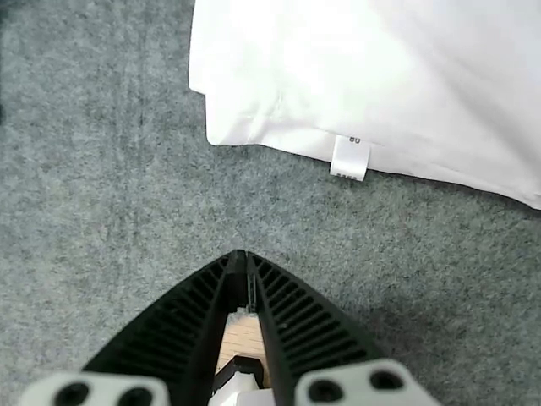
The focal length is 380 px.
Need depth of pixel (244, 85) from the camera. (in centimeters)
16.4 centimeters.
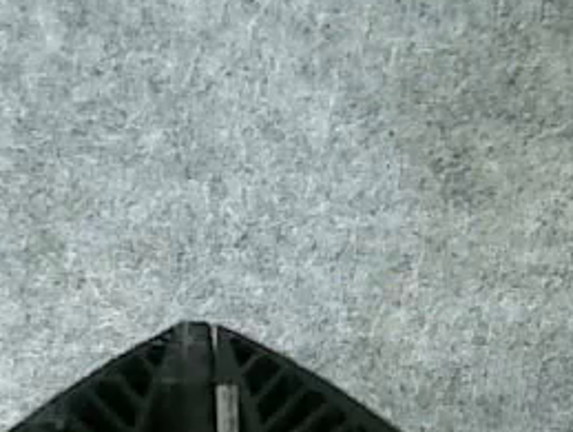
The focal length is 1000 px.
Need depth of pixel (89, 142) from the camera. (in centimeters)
17.2 centimeters.
